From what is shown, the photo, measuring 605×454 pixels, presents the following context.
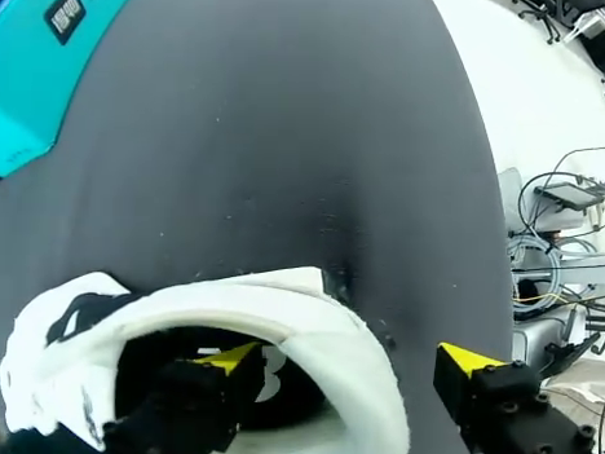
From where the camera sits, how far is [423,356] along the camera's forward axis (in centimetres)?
15.9

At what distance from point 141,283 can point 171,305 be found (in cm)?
10.9

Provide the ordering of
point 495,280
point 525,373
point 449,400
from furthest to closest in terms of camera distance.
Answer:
point 495,280 → point 449,400 → point 525,373

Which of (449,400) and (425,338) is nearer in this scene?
(449,400)

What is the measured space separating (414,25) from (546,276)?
0.923 metres

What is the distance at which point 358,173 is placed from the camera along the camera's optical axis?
179 mm

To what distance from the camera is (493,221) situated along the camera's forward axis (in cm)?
17.9

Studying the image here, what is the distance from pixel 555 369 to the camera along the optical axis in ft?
1.493

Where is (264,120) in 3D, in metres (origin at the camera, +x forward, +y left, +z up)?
(0.182, 0.029, 0.075)

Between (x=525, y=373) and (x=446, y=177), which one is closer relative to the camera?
(x=525, y=373)

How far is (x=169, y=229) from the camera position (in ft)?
0.546

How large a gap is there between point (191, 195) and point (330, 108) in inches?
4.50

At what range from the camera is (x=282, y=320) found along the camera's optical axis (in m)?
0.077

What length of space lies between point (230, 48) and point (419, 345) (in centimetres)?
27.9

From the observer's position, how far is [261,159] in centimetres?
17.7

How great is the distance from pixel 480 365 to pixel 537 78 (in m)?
2.300

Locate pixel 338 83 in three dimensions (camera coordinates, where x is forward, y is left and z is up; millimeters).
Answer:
(192, -24, 113)

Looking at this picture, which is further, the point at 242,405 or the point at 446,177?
the point at 446,177

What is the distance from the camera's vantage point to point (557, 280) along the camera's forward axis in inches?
23.41

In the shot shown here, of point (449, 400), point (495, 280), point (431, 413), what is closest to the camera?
point (449, 400)

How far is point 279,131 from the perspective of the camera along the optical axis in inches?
7.14

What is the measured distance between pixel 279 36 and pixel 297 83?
62 mm

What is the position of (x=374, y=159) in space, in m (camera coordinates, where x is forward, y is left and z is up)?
(0.181, -0.049, 0.047)
